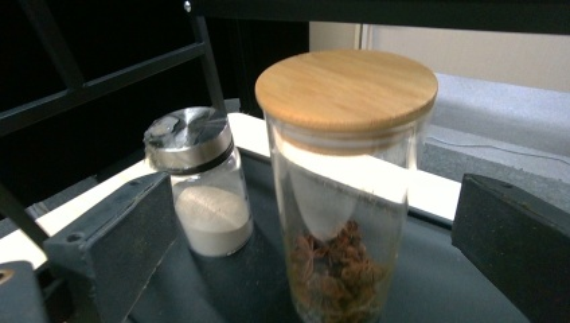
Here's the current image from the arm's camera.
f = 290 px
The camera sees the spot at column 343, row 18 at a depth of 0.193 m.
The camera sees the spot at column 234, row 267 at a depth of 0.229 m.
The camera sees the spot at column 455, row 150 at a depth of 1.403 m.
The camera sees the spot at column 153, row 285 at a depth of 0.220 m.
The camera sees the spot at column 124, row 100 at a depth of 1.051 m.
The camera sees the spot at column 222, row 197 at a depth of 0.204 m.
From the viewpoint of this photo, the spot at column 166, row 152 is 0.173 m away.
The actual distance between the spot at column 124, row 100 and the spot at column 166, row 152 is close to 1.037 m.
